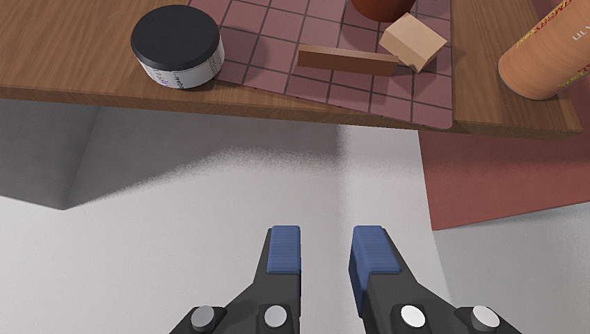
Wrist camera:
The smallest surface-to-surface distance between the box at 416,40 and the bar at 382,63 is 2 cm.
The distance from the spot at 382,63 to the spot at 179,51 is 21 cm.
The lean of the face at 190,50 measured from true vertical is 90°.
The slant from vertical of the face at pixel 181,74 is 0°.
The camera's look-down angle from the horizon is 69°.
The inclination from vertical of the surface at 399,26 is 90°.
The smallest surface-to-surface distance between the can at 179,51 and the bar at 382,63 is 8 cm.
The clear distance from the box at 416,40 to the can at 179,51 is 18 cm.
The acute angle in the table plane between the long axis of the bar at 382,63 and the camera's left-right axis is 5°.
